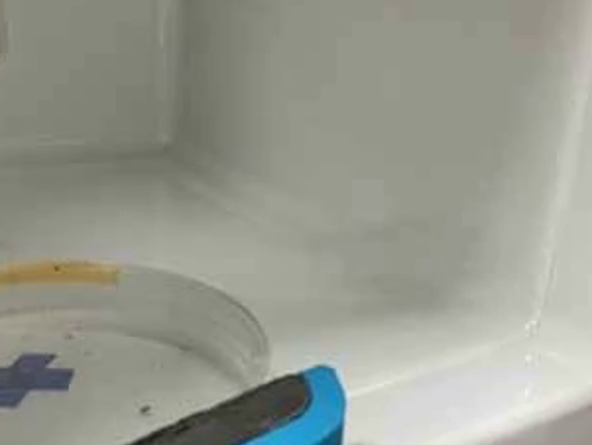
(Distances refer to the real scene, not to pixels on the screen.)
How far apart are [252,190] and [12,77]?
0.356 feet

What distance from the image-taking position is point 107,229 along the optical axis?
12.14 inches

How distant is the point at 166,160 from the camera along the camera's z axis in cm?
39.3

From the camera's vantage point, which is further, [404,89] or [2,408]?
[404,89]

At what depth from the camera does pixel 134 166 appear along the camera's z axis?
377 millimetres

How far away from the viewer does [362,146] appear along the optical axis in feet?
1.003

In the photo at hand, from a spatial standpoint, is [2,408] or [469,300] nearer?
[2,408]

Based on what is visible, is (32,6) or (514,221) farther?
(32,6)

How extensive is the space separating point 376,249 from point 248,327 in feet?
0.299

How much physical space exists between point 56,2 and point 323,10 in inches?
4.74

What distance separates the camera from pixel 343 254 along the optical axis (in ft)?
1.013

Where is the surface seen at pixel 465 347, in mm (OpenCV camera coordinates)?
(48, 35, 249)

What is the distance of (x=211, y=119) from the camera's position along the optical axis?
0.379m

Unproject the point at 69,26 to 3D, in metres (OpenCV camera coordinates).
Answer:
(-0.093, -0.080, 0.374)

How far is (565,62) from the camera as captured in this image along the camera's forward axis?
0.241 meters

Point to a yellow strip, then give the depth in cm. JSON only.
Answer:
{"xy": [18, 278], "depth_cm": 23.2}

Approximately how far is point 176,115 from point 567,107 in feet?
0.674

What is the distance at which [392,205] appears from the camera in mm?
296
